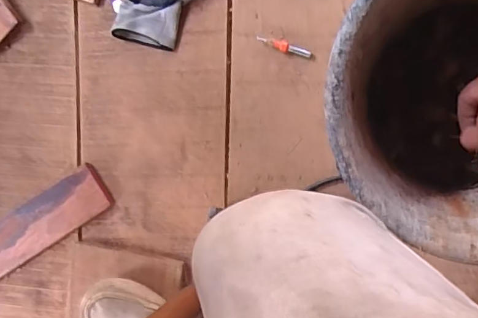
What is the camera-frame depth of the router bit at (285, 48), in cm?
56.9
